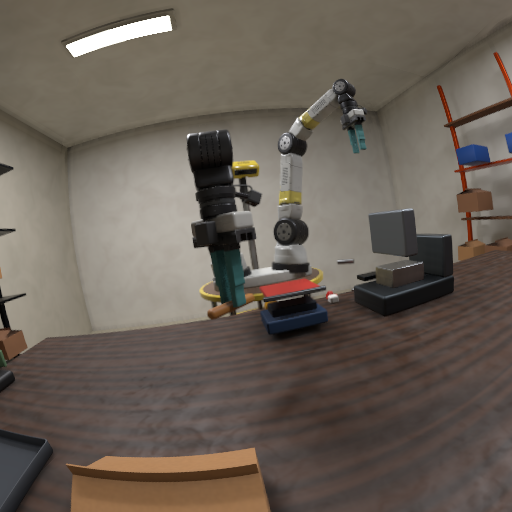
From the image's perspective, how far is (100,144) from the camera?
3277mm

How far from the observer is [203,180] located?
0.40 meters

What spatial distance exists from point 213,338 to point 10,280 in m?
2.68

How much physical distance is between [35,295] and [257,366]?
309.8 cm

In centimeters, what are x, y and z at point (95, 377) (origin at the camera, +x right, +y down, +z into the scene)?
(-38.1, 28.9, 49.3)

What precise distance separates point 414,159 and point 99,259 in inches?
196.36

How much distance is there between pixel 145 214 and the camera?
136.90 inches

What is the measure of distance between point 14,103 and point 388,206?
215.43 inches

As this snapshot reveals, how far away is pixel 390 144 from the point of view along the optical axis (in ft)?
12.33

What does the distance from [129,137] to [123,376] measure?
3.85m

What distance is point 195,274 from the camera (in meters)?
3.64

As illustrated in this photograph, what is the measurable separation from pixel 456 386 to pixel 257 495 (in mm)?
344

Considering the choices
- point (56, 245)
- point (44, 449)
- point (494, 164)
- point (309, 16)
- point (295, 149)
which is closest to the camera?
point (44, 449)

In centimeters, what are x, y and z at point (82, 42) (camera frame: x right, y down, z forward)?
(-140.7, -173.1, 127.2)

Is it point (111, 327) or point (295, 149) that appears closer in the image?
point (295, 149)

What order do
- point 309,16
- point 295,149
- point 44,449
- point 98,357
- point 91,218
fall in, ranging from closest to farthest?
point 44,449 → point 98,357 → point 295,149 → point 309,16 → point 91,218

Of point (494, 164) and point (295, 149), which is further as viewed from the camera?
point (494, 164)

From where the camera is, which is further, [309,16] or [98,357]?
[309,16]

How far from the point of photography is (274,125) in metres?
3.63

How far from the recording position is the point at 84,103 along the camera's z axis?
2.25m

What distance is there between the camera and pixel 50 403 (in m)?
0.36

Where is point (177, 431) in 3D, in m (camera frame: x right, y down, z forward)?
(-0.119, 0.266, 0.322)

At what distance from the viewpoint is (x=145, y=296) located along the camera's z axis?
11.693 feet
